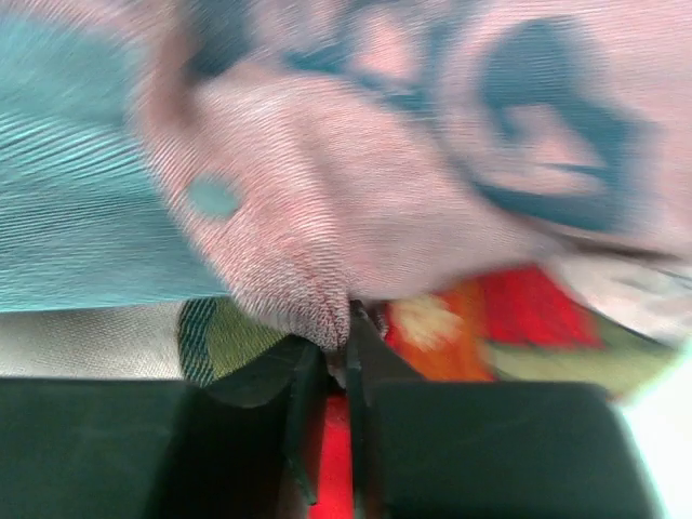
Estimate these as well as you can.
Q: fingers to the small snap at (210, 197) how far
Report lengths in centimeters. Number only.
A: 5.8
